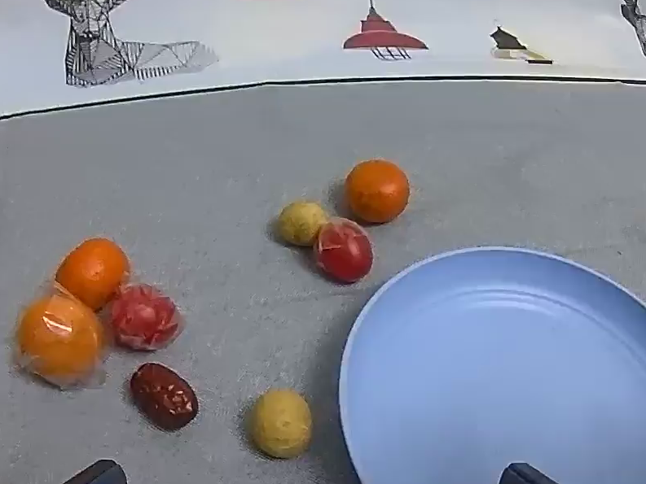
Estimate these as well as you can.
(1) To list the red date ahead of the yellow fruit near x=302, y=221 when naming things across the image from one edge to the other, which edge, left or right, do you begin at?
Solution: left
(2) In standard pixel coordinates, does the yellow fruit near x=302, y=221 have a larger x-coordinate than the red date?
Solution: yes
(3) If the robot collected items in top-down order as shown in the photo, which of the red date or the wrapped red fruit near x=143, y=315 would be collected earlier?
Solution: the wrapped red fruit
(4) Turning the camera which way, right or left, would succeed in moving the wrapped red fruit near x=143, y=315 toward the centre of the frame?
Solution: left
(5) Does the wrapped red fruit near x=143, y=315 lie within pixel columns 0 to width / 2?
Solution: yes
